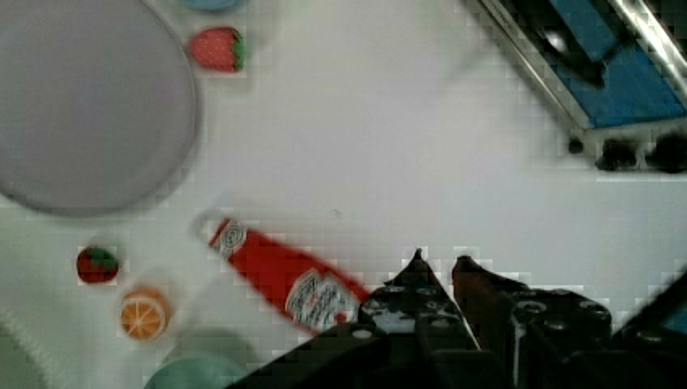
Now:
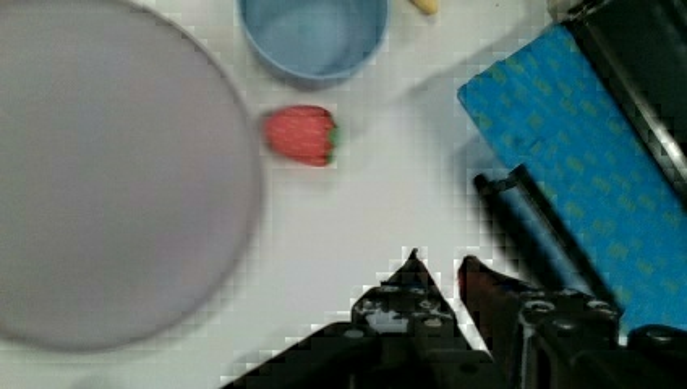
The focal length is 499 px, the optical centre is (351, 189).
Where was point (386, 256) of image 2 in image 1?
hidden
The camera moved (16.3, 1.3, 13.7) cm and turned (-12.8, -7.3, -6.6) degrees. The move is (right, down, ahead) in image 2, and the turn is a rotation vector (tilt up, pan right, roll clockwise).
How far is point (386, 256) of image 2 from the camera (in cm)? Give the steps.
Match in image 1: hidden, so can't triangulate
Depth: about 44.9 cm
